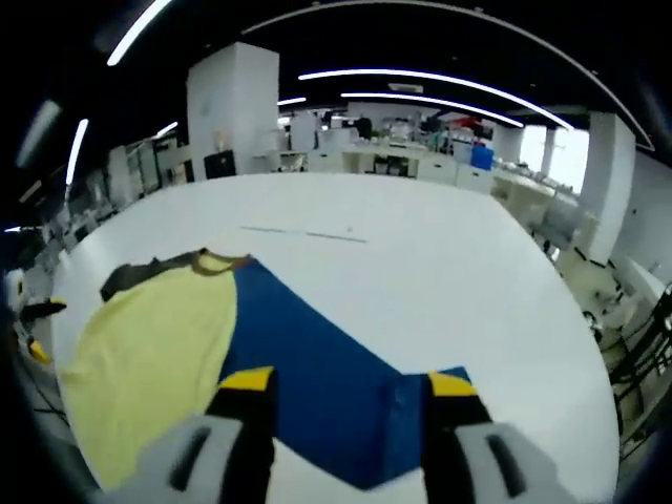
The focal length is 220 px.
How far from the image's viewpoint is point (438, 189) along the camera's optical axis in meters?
0.740

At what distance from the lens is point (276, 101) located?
2.563m

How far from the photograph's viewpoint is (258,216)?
51.6cm

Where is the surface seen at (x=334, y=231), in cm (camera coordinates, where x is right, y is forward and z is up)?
(-2.1, 43.6, 7.7)

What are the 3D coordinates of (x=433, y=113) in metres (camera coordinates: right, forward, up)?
(2.306, 4.378, 4.105)

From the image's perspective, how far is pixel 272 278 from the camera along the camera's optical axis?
0.308 m

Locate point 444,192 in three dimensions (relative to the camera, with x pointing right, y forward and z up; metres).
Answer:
(0.363, 0.712, 0.283)

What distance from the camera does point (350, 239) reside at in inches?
16.09

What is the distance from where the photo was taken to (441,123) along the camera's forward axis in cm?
417.0

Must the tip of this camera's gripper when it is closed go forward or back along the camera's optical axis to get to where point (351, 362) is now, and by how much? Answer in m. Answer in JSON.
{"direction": "forward", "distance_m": 0.076}

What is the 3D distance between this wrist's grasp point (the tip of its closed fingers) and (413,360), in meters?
0.098

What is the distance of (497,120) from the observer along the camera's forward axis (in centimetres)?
378.4

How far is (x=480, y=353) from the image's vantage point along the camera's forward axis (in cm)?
19.6

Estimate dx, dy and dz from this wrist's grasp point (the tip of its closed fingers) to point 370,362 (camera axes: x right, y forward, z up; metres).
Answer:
(0.013, 0.075, -0.036)

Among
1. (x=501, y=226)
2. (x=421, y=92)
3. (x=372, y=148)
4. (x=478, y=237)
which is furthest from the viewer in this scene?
(x=421, y=92)

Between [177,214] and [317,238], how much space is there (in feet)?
1.932

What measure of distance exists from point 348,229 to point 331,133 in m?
2.090

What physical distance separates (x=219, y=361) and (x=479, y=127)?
220.60 inches

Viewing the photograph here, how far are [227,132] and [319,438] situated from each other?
3.143 metres

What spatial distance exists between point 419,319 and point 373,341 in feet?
0.207

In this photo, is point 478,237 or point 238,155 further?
point 238,155

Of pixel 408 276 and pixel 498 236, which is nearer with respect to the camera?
pixel 408 276

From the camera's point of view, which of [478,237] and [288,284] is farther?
[478,237]

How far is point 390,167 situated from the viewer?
13.927 feet

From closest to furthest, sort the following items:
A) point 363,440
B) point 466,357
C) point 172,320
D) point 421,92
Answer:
point 363,440, point 466,357, point 172,320, point 421,92

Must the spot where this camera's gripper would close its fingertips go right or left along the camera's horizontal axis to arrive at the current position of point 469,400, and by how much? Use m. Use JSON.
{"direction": "right", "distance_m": 0.041}

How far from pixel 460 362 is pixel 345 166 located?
245.1 centimetres
